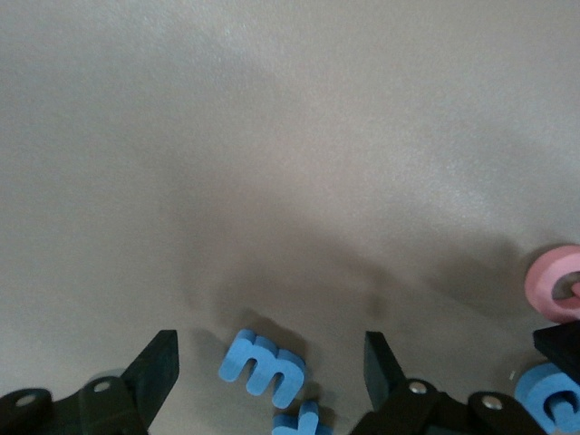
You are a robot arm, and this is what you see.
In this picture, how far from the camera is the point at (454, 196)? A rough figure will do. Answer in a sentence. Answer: The point at (454, 196) lies at roughly 6 inches from the camera.
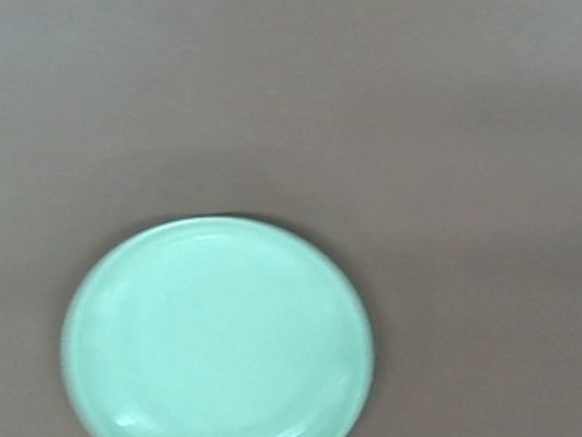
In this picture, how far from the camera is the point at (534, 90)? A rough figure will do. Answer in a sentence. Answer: The point at (534, 90) lies at roughly 19 inches from the camera.
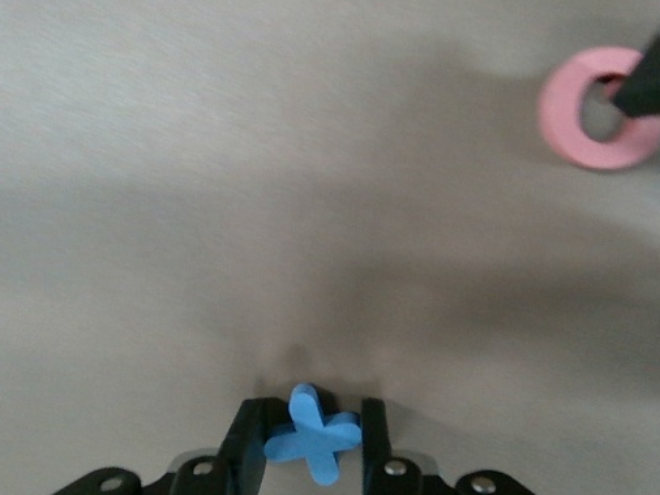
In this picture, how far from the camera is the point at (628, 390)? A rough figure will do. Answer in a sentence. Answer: The point at (628, 390) lies at roughly 6 inches from the camera.
